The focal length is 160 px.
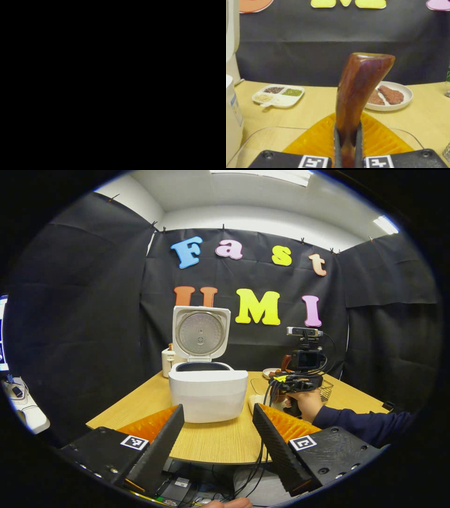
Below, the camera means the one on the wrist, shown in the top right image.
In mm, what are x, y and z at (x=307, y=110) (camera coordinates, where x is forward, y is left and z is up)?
(445, 88, -89)

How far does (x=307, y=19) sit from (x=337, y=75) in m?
0.310

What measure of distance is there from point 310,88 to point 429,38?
61.3 cm

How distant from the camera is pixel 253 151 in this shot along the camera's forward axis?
0.250 meters

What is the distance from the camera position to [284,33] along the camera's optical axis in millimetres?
619

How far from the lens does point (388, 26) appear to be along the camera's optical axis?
2.065ft

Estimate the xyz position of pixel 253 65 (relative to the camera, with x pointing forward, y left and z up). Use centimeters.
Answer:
(65.3, 39.4, 7.6)

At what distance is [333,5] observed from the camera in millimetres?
597

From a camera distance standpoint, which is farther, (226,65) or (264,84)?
(264,84)

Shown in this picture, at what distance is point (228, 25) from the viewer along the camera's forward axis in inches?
7.97

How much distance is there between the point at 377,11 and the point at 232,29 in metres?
0.599

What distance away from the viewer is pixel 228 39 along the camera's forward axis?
21.6cm

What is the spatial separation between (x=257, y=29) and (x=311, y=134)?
67.1 cm

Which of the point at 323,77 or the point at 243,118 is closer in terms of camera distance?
the point at 243,118

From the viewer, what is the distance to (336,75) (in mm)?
702

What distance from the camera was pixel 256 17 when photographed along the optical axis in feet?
1.893

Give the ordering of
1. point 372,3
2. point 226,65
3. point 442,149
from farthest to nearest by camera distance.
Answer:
1. point 372,3
2. point 226,65
3. point 442,149

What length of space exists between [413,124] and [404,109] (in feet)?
0.275

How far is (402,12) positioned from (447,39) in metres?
0.316

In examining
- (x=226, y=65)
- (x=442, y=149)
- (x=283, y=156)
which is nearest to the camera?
(x=283, y=156)

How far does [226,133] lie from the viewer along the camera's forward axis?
18.7cm

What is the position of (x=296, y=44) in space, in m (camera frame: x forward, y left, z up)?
(0.640, 0.181, 0.185)

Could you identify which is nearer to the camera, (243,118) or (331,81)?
(243,118)
